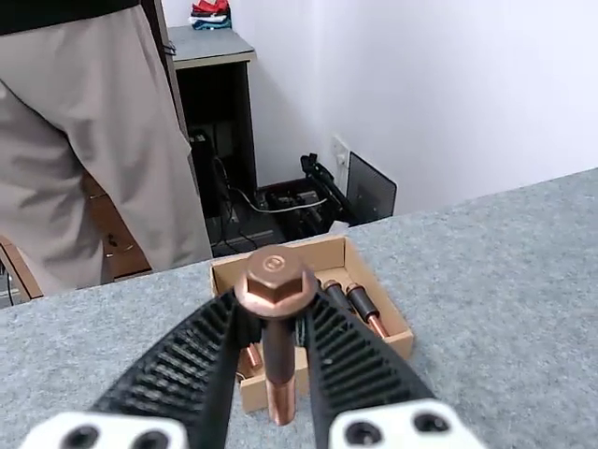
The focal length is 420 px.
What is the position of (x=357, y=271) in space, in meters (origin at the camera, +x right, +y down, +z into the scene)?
(0.074, 0.055, 0.450)

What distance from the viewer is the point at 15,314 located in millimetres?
507

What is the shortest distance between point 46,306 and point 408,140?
0.962m

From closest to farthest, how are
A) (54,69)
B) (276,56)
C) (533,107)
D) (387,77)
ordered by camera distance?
1. (54,69)
2. (533,107)
3. (387,77)
4. (276,56)

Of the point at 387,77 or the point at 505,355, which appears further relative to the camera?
the point at 387,77

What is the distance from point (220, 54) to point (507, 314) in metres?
1.273

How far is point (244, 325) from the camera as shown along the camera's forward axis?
4.64 inches

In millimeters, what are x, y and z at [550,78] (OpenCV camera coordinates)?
(446, -240, 721)

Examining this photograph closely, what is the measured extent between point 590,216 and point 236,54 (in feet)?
3.944

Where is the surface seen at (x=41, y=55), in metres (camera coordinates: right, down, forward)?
(-0.349, -0.233, 0.602)

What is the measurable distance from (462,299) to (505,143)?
0.531m

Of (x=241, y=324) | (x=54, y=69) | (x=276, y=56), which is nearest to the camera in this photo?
(x=241, y=324)

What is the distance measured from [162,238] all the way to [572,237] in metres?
0.677

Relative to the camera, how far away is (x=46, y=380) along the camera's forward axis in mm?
421

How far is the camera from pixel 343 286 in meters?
0.459

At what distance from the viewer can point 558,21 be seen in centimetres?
68.3

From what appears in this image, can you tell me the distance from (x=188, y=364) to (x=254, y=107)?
1680 millimetres

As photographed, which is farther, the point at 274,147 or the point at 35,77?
the point at 274,147

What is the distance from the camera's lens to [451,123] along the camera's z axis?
98.7 centimetres

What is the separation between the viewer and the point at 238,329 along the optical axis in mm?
117

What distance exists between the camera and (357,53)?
1315mm

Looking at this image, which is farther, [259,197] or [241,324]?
[259,197]

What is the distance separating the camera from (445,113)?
3.283 ft
